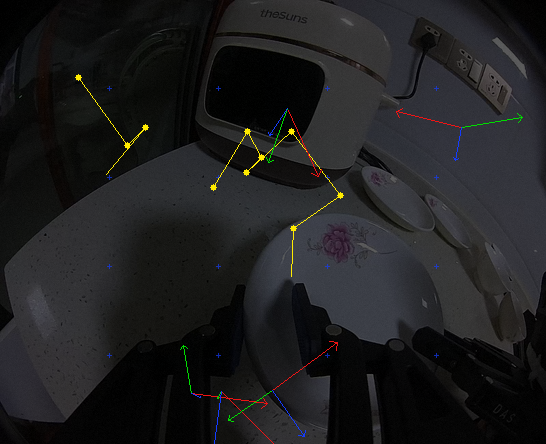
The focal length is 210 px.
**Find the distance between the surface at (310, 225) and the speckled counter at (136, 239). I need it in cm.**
13.2

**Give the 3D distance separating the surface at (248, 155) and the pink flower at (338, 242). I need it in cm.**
12.7

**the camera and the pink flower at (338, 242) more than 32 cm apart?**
no

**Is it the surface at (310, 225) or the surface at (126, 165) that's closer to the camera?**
surface at (310, 225)

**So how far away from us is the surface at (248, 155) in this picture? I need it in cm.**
21.0

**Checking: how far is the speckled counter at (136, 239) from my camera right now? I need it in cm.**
14.1

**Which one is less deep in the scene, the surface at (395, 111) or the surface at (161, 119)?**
surface at (395, 111)

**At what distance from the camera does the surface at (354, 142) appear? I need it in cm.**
21.1

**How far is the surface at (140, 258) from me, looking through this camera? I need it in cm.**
13.2

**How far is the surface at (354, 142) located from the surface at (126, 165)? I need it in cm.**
61.4

